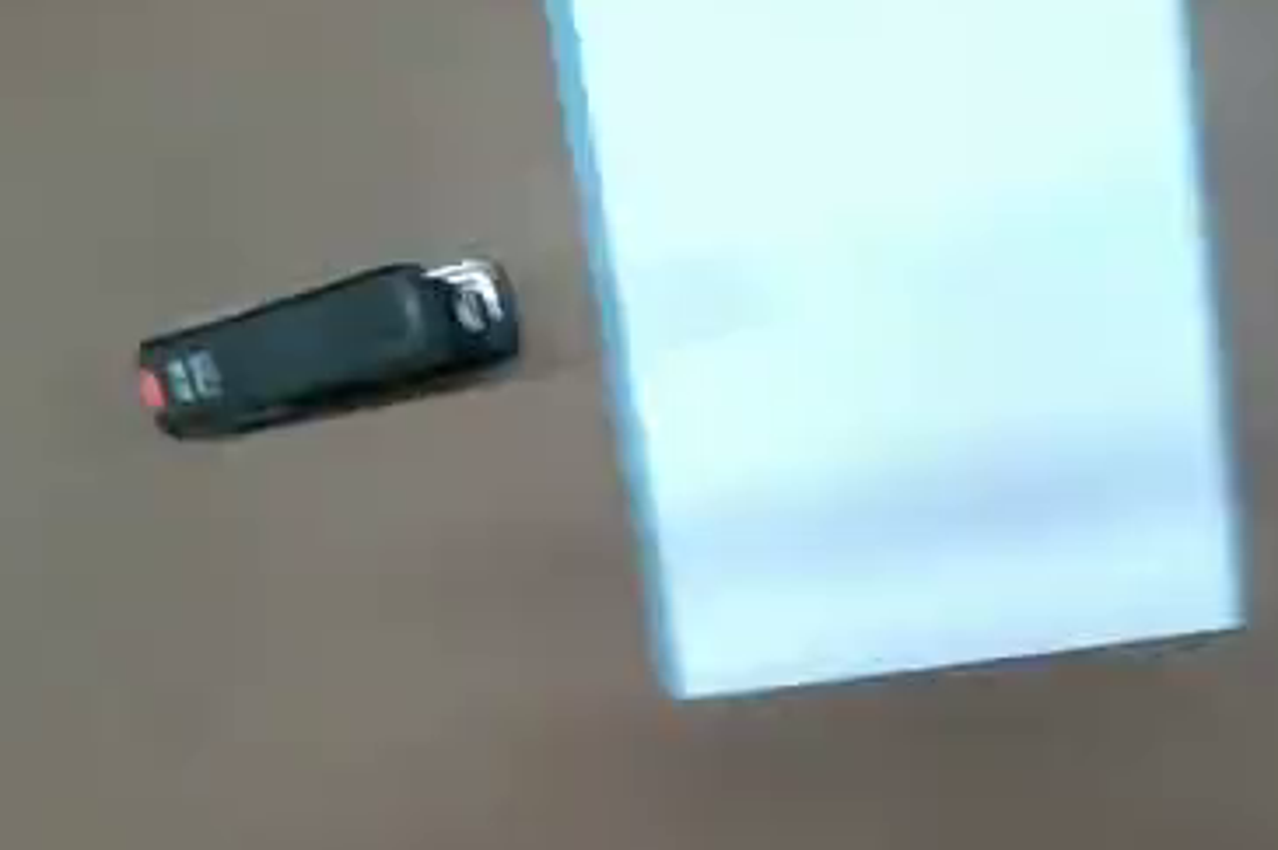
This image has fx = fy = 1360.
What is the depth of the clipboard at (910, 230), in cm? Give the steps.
Physical size ≈ 22.0 cm
Edge pixels: (592, 274), (1199, 191)
Apparent size = sqrt((1199 - 592)^2 + (274 - 191)^2) = 613 px
Depth = focal length * physical size / apparent size = 1360 * 22.0 / 613 = 48.8 cm
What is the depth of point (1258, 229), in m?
0.48
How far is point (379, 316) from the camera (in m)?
0.43
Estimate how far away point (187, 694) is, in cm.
53.7
